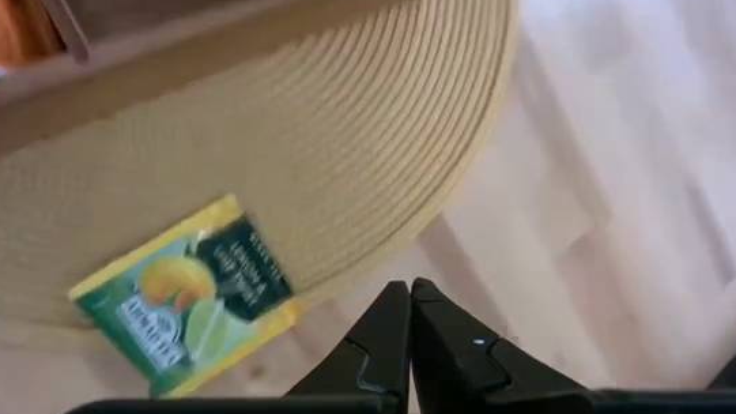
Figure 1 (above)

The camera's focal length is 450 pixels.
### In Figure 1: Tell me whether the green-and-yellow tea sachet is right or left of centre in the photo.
Left

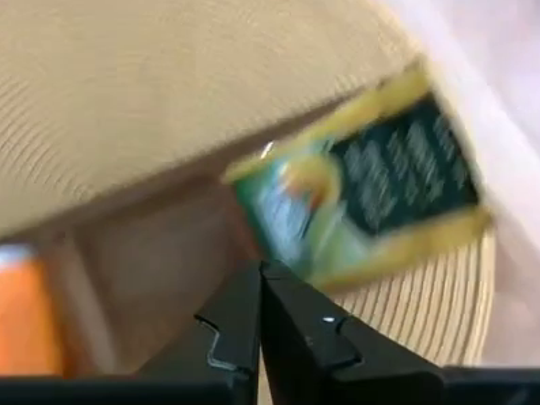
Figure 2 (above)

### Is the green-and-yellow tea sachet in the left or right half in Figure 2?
Right

